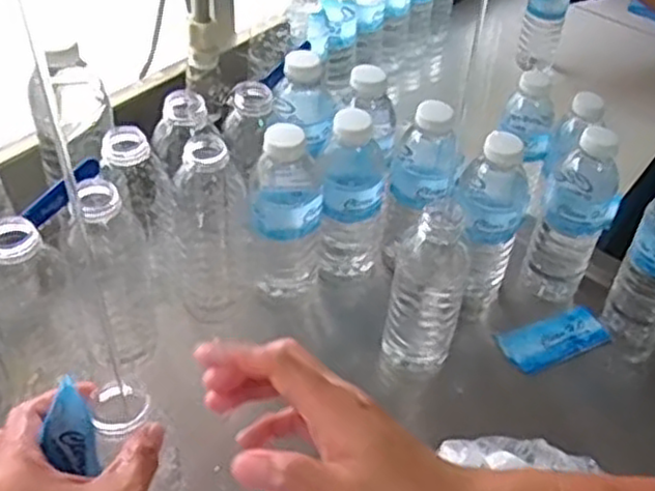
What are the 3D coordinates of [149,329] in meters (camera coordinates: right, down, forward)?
(-0.147, 0.070, 0.650)

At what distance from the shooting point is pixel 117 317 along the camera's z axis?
0.64 meters

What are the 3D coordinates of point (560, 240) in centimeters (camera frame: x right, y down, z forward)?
(21.1, -0.4, 66.0)

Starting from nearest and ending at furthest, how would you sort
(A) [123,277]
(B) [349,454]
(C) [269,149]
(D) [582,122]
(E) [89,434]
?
(B) [349,454], (E) [89,434], (C) [269,149], (A) [123,277], (D) [582,122]

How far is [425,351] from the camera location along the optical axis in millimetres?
610

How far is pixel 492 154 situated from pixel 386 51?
48.9 cm

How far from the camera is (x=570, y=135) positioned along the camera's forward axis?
2.430 feet

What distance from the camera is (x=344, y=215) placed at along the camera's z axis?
2.087ft

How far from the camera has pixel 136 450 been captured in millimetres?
388

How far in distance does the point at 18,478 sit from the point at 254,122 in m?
0.36

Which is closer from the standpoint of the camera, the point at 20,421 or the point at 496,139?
the point at 20,421

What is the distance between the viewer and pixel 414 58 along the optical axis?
1.09 m

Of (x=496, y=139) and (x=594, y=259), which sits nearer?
(x=496, y=139)

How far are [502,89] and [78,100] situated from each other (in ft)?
2.73

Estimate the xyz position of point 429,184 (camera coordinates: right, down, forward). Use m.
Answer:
(0.088, -0.052, 0.638)

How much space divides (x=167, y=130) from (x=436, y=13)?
1.990 ft

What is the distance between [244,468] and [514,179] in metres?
0.36

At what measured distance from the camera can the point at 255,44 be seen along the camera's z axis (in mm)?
776

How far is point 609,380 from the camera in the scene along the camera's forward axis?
64.5 cm

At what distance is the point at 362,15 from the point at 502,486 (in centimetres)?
69.1

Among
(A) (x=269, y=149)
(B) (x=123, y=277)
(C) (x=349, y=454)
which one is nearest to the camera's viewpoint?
(C) (x=349, y=454)

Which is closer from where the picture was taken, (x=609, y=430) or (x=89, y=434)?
(x=89, y=434)

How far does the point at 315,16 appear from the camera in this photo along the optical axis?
0.87 m
